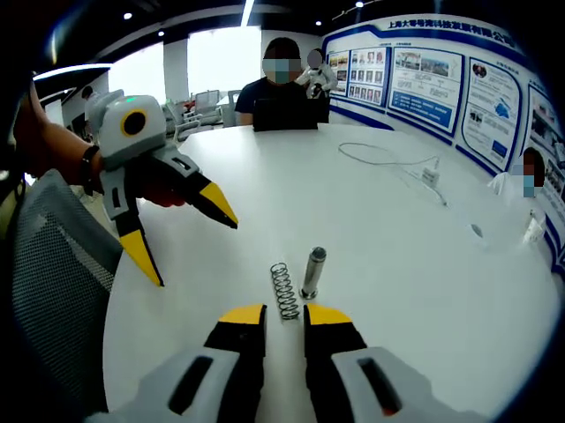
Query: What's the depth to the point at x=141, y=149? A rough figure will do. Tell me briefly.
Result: Roughly 5 inches.
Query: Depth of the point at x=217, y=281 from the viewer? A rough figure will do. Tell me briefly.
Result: Estimated at 6 inches.
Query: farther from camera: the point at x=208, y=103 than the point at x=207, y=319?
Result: yes
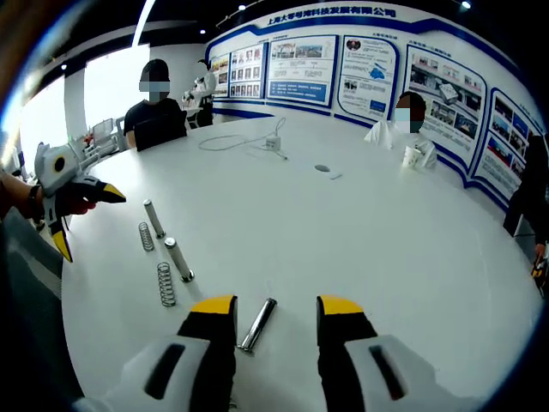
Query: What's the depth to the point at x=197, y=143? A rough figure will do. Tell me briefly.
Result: Roughly 22 inches.
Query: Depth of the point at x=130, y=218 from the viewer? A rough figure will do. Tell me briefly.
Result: Estimated at 9 inches.
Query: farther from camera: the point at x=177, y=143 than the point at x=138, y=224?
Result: yes
